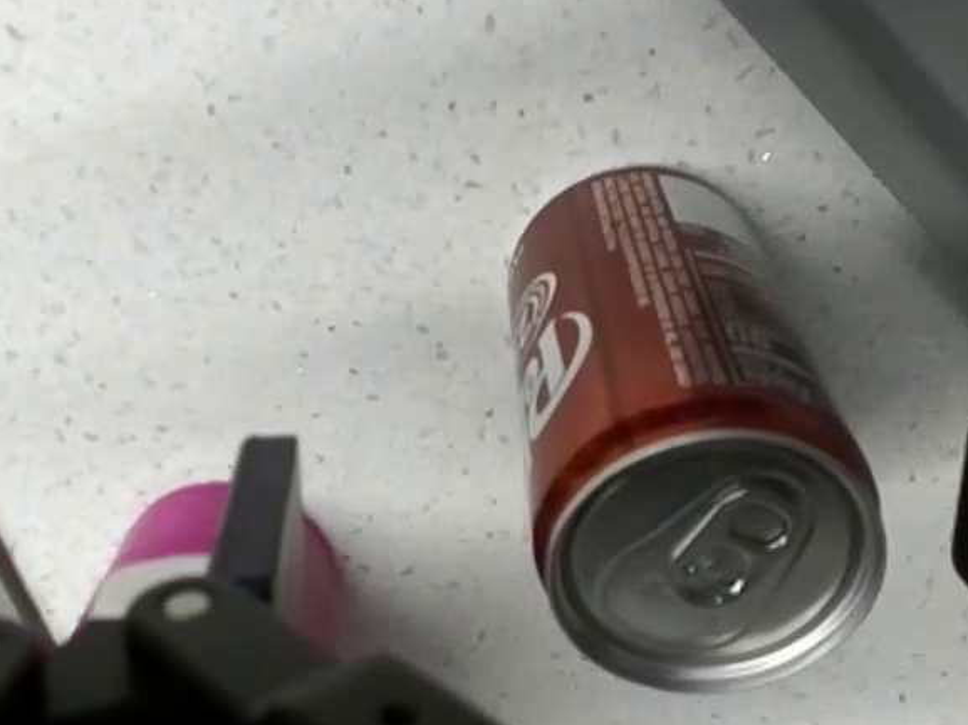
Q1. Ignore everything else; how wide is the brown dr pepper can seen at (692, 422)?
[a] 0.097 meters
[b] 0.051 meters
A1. [b]

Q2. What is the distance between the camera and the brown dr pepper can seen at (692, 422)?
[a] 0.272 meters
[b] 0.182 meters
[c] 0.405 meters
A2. [b]

